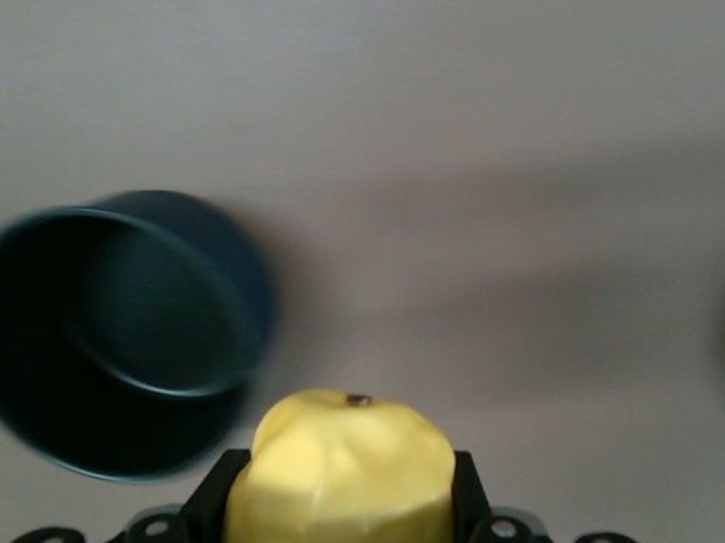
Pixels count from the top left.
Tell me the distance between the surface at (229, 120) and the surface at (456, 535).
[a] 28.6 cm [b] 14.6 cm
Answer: a
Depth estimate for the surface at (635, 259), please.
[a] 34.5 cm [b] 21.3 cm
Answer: a
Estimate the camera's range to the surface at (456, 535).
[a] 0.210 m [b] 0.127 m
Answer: b
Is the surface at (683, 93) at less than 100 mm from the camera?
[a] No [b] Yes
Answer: a
